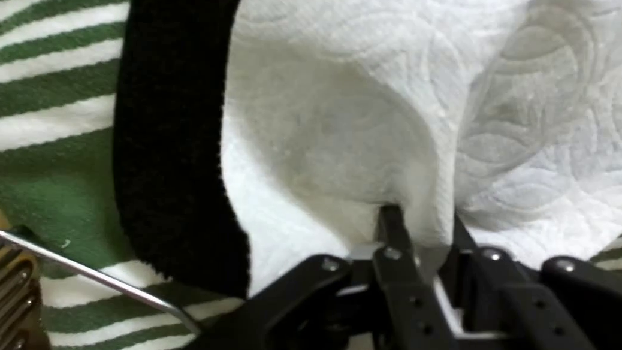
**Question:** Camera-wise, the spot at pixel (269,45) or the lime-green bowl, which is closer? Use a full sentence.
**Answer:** I can't answer that: there isn't a lime-green bowl in the photo.

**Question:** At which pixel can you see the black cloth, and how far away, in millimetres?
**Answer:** (175,142), 174 mm

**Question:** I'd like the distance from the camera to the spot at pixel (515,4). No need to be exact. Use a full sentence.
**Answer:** The spot at pixel (515,4) appears at a camera distance of 117 mm.

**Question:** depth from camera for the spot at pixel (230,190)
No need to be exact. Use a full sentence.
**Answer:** The image puts the spot at pixel (230,190) at a depth of 157 mm.

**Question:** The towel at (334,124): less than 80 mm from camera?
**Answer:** no

